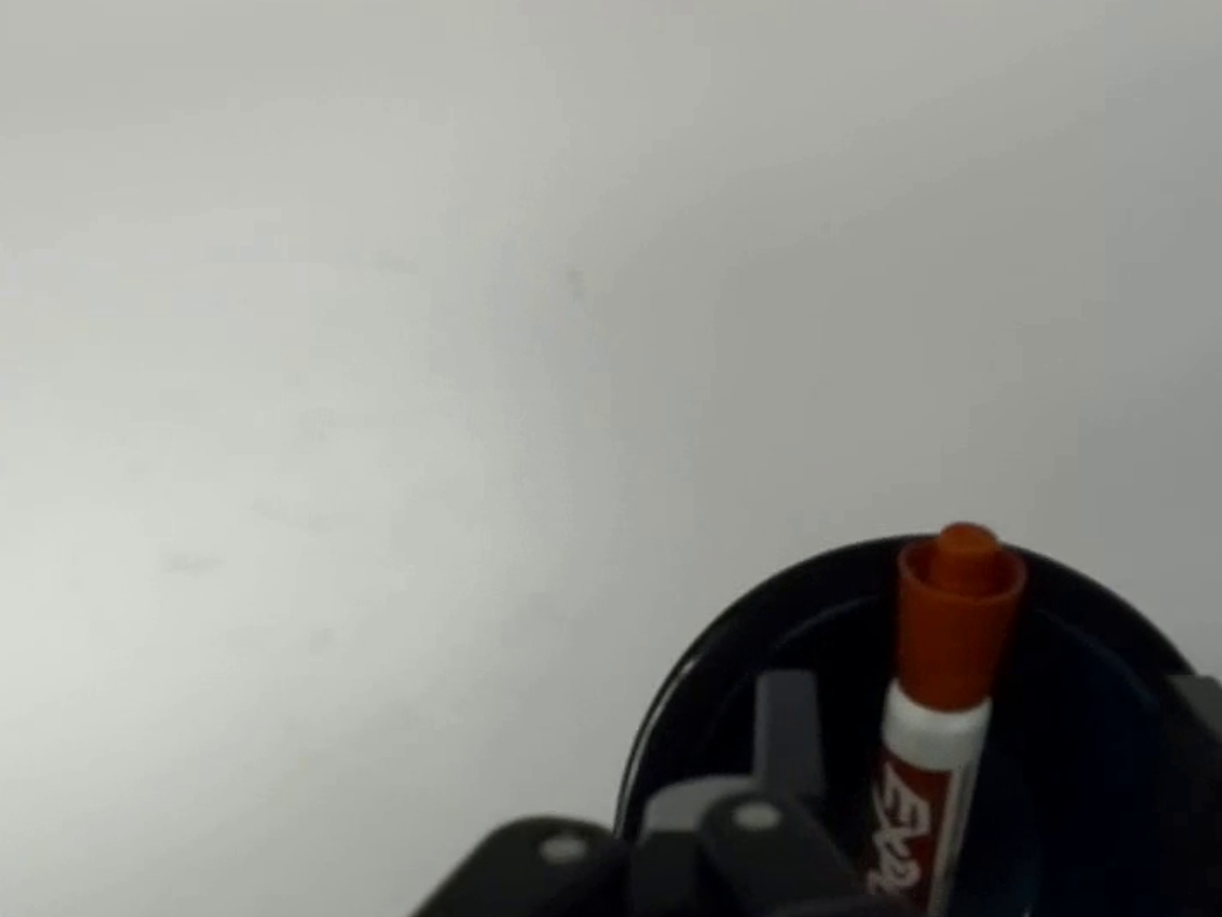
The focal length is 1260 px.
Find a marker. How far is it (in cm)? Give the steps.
Pixel: (958, 569)
Opposite edges: (884, 707), (986, 731)
Apparent size = sqrt((986 - 884)^2 + (731 - 707)^2) = 105 px
Physical size ≈ 1.6 cm
Depth = focal length * physical size / apparent size = 1260 * 1.6 / 105 = 19.2 cm
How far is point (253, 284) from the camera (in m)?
0.296
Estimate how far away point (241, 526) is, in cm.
28.6
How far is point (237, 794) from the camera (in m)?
0.276
